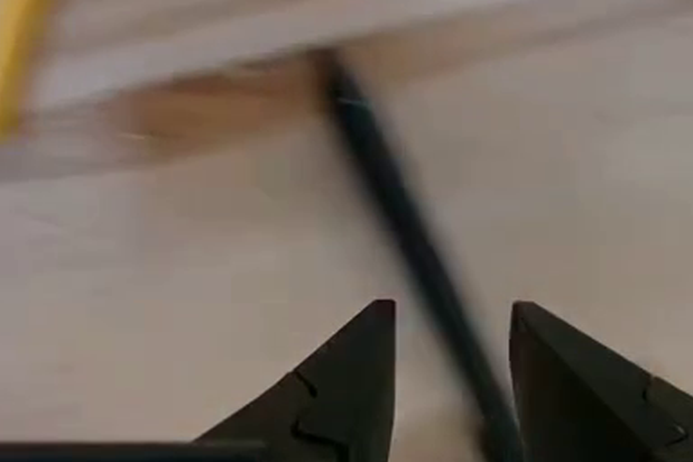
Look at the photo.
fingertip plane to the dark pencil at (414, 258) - 2.8 centimeters
